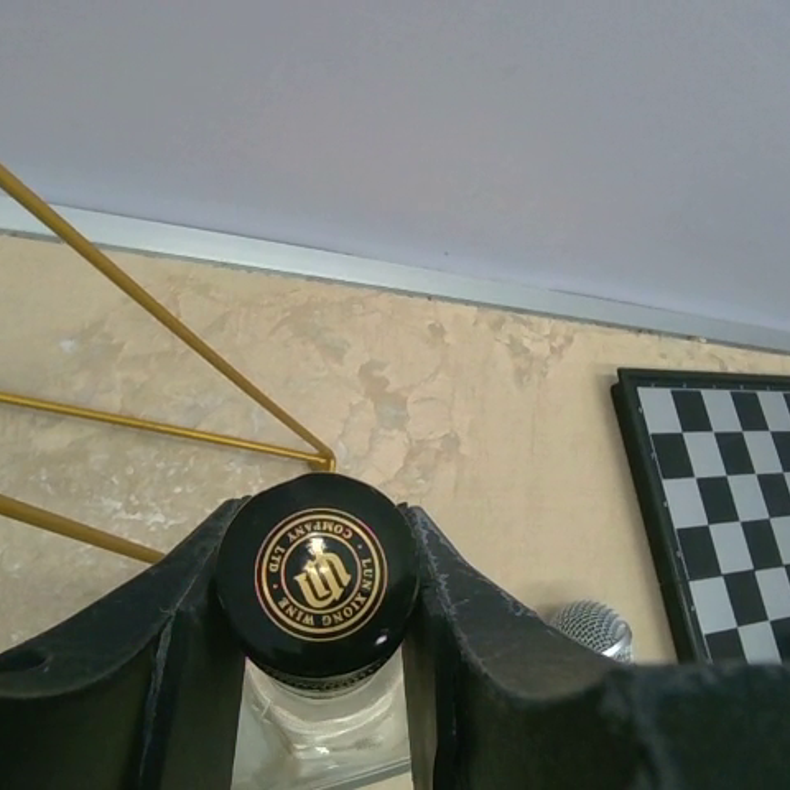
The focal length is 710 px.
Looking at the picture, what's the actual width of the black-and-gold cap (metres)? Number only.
0.029

